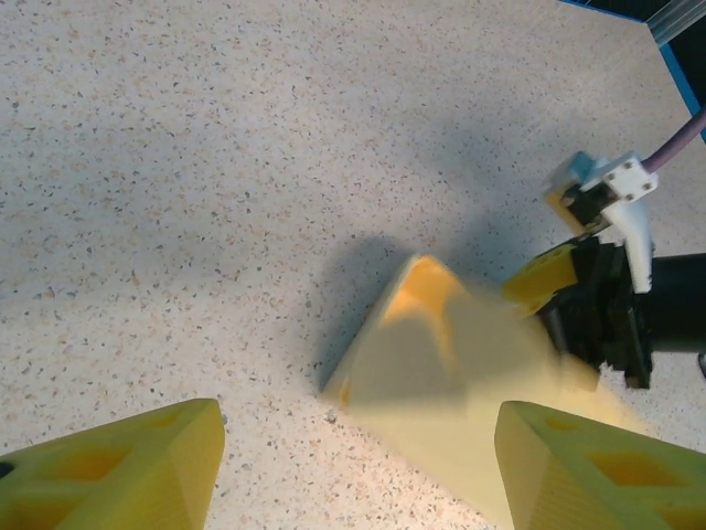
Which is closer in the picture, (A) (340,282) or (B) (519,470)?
(B) (519,470)

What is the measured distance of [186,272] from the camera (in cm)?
25.6

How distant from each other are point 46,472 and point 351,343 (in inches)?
8.95

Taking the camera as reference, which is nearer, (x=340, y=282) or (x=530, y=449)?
(x=530, y=449)

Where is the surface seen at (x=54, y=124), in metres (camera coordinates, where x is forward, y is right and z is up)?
(0.251, -0.176, 0.083)

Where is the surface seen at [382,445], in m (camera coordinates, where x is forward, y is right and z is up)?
(0.272, 0.019, -0.115)

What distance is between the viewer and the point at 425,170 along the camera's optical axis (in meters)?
0.363

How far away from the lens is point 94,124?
0.260 m

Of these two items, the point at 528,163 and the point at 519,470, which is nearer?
the point at 519,470

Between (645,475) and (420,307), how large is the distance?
9.69 inches

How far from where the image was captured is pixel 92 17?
282 mm

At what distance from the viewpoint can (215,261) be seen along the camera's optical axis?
265mm

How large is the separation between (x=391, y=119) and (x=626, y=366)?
25.1cm

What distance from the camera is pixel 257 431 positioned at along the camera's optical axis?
0.800 feet

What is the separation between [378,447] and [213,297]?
0.456 ft

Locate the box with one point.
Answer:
(463,377)

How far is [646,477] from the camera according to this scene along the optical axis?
0.219ft

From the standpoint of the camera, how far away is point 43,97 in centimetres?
25.3
